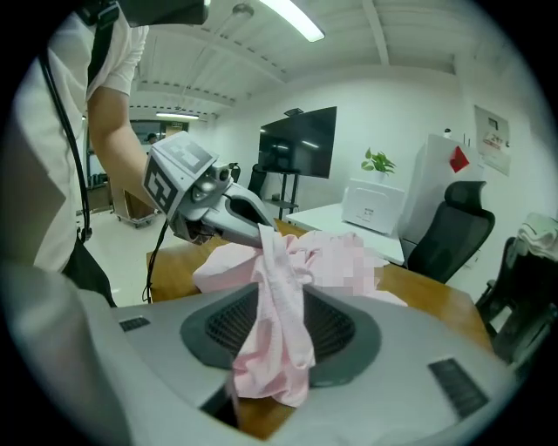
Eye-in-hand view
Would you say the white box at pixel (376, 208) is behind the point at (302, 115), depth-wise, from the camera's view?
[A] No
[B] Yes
A
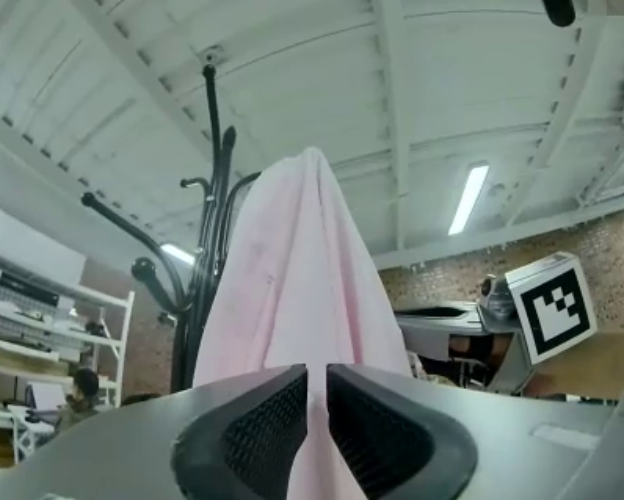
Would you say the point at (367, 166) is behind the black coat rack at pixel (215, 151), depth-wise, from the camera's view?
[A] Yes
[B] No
A
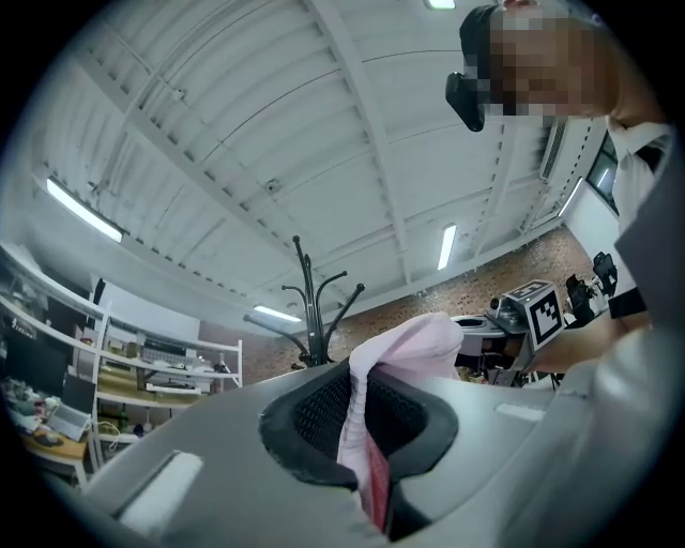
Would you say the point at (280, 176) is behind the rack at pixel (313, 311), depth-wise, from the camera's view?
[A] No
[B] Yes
B
